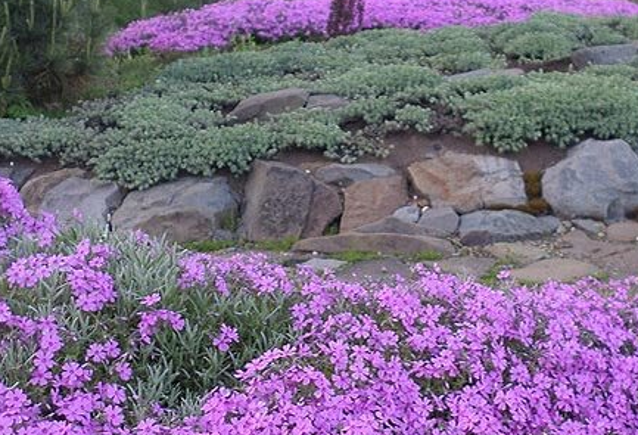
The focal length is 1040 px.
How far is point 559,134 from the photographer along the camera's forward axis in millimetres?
5846

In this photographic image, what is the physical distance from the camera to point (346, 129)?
6.29 m

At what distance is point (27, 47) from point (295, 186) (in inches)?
98.4

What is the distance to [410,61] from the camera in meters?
8.04

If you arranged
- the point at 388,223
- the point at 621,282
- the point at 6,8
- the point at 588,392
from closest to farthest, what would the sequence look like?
the point at 588,392, the point at 621,282, the point at 388,223, the point at 6,8

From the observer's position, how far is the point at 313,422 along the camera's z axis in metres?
1.81

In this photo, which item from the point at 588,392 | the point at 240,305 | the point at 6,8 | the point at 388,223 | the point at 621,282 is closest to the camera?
the point at 588,392

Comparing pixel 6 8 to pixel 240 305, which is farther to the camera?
pixel 6 8

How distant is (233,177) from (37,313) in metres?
3.68

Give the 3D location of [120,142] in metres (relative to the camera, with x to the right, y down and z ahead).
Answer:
(-1.14, -0.44, 6.16)

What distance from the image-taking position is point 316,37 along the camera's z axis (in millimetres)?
10185

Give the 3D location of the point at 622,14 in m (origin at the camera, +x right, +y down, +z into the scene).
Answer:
(3.52, -2.36, 11.75)

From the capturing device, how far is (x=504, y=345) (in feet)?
7.02

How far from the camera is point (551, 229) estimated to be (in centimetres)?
536

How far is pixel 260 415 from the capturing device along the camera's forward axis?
183 centimetres

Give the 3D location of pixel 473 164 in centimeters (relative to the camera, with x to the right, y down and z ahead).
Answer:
(87, -30, 577)

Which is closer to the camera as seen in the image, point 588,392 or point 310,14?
point 588,392

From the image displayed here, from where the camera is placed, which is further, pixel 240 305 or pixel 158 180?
pixel 158 180

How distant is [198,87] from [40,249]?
4.77 m

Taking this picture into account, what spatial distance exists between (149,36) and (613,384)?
348 inches

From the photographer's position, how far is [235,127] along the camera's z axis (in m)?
6.04

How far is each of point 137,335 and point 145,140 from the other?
3.95 metres

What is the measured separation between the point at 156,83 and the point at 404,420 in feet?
20.4
